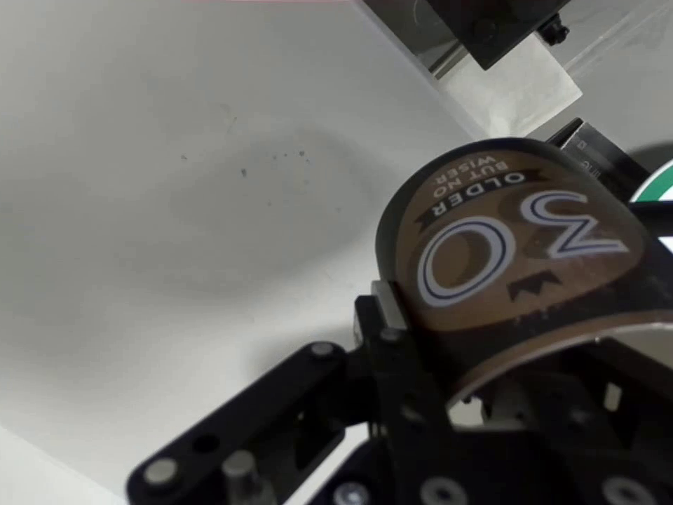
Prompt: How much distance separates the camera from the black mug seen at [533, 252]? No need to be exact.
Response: 12 cm

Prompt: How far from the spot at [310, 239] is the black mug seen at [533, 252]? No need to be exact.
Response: 22 cm

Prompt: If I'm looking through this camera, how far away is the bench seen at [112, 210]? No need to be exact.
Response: 34 cm

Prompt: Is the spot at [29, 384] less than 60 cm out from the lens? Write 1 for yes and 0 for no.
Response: 1

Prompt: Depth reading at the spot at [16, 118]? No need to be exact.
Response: 31 cm

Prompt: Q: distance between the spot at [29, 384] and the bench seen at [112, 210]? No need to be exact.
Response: 25 cm

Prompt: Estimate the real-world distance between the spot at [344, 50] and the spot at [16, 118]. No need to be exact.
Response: 22 cm

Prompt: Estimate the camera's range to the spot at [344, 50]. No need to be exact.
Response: 26 cm

